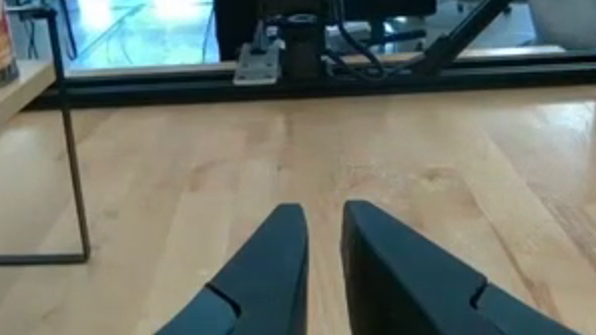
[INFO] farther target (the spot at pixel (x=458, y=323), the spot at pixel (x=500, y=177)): The spot at pixel (x=500, y=177).
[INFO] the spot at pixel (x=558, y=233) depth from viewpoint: 46.5 cm.
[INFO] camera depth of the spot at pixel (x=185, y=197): 53.8 cm.
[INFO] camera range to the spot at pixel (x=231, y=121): 69.3 cm.
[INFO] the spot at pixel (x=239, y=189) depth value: 54.6 cm.
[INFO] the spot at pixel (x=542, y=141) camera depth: 61.6 cm.
